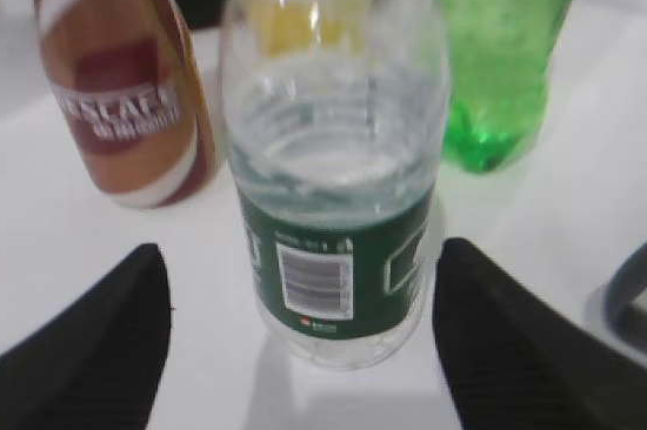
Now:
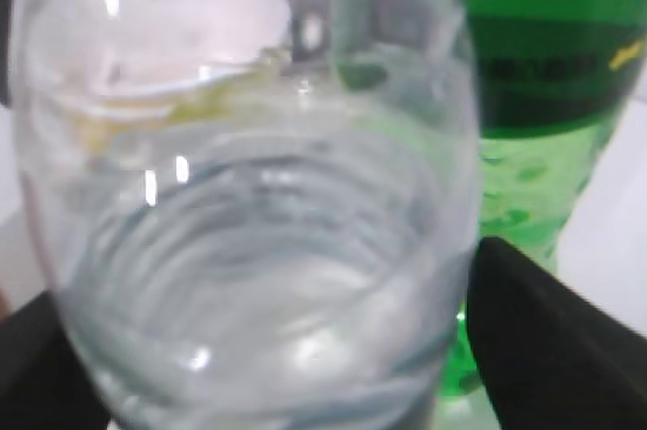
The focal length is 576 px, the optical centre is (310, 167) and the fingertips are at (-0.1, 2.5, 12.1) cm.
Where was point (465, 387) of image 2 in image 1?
[489, 166]
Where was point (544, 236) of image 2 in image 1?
[537, 60]
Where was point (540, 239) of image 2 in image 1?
[535, 62]
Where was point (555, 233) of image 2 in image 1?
[545, 57]
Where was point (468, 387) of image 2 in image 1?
[490, 167]
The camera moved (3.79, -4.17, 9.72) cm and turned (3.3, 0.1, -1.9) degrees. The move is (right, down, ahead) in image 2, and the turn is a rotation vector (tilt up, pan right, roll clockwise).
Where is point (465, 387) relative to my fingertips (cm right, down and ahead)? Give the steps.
In image 1: (489, 166)
Lens distortion: small
Corrected for the turn = (489, 166) rotated by (-3.3, -0.1, 1.9) degrees = (488, 205)
Parallax in y = 205 - 387 = -182 px
Pixels from centre = 205 - 167 = 38 px
Depth = (focal length * move down - pixels from centre * move ahead) / parallax = (576 * (-4.17) - 38 * 9.72) / (-182) = (-2401.92 - 369.36) / (-182) = -2771.28 / (-182) = 15.2 cm
Right of the camera = (x - centre x) * depth / focal length = (465 - 310) * 15.2 / 576 = 4.1 cm
Down from the camera = (y - centre y) * depth / focal length = (387 - 167) * 15.2 / 576 = 5.8 cm
Offset = (right, down, depth) - fingertips = (4.1, 5.8, 15.2) - (-0.1, 2.5, 12.1) = (4.2, 3.3, 3.1) cm
If I closed now, would that point be between the fingertips? no
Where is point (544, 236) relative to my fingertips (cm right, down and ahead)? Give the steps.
In image 1: (537, 60)
Lens distortion: small
Corrected for the turn = (537, 60) rotated by (-3.3, -0.1, 1.9) degrees = (537, 102)
Parallax in y = 102 - 236 = -134 px
Pixels from centre = 102 - 167 = -65 px
Depth = (focal length * move down - pixels from centre * move ahead) / parallax = (576 * (-4.17) - (-65) * 9.72) / (-134) = (-2401.92 - (-631.8)) / (-134) = -1770.12 / (-134) = 13.2 cm
Right of the camera = (x - centre x) * depth / focal length = (544 - 310) * 13.2 / 576 = 5.4 cm
Down from the camera = (y - centre y) * depth / focal length = (236 - 167) * 13.2 / 576 = 1.6 cm
Offset = (right, down, depth) - fingertips = (5.4, 1.6, 13.2) - (-0.1, 2.5, 12.1) = (5.5, -0.9, 1.1) cm
If I closed now, would that point be between the fingertips? no
